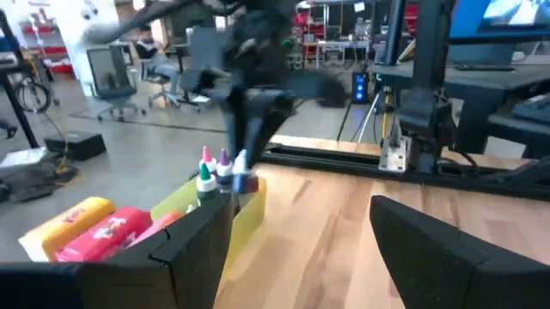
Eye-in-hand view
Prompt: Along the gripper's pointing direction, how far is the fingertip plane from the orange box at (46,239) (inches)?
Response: ~4.4 in

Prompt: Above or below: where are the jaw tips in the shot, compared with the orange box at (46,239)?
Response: above

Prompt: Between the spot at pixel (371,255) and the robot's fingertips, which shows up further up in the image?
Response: the robot's fingertips

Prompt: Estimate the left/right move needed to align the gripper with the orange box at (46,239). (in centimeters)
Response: 22.0 cm to the left

